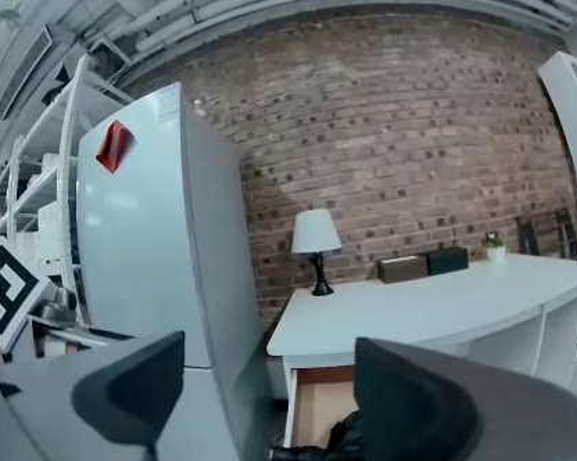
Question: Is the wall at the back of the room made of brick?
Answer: Yes, the back wall is brick.

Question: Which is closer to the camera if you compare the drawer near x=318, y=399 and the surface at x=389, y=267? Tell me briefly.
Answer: The drawer near x=318, y=399, I think.

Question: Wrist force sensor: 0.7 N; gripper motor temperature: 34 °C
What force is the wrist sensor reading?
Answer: 0.7 N

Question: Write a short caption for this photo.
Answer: A tall pale fridge stands beside a white table with a lamp and a small potted plant on it.

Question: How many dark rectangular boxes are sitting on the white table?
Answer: Two boxes

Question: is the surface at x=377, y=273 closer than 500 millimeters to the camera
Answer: no

